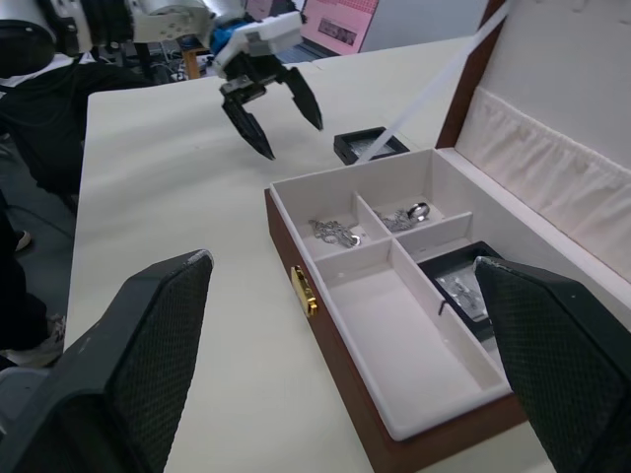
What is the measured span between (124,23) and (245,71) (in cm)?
11.7

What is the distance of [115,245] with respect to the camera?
0.358 metres

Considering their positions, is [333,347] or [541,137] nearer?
[333,347]

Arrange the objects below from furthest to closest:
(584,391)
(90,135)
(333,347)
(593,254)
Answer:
(90,135), (593,254), (333,347), (584,391)

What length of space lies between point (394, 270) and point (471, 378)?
0.330 ft

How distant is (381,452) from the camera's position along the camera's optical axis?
0.621 feet

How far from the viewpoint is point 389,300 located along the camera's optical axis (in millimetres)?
296

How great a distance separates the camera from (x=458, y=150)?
368mm

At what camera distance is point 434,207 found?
376 millimetres

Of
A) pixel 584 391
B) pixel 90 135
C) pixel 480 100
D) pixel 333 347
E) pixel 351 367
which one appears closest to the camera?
pixel 584 391

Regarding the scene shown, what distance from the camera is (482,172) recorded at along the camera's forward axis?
0.342 meters

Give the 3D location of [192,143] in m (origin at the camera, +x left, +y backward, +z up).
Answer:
(0.157, -0.500, 0.118)

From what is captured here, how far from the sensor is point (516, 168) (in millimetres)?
312

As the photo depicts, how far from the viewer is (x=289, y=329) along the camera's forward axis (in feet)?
0.938

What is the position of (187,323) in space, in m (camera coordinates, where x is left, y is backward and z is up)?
(0.027, -0.084, -0.019)

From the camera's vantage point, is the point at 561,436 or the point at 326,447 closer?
the point at 561,436

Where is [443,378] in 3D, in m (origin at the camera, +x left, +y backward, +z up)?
(-0.084, -0.248, -0.094)

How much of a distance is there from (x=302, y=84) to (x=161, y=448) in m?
0.399

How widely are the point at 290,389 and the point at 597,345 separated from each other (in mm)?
216

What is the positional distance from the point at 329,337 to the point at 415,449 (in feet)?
0.252

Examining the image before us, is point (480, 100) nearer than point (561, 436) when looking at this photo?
No

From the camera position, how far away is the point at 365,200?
14.39 inches

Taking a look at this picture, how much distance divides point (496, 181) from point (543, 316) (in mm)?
288
